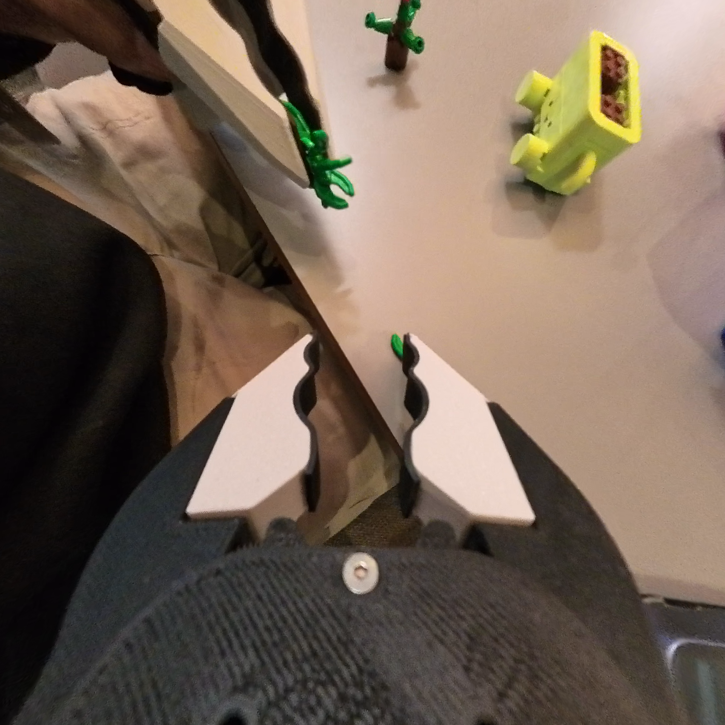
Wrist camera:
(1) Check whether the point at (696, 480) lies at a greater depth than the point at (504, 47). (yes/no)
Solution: No
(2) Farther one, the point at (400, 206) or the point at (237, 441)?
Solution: My answer is the point at (400, 206).
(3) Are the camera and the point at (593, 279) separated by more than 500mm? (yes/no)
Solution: No
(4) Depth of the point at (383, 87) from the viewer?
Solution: It's about 203mm away.
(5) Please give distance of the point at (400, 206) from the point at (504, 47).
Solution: The distance is about 158mm.
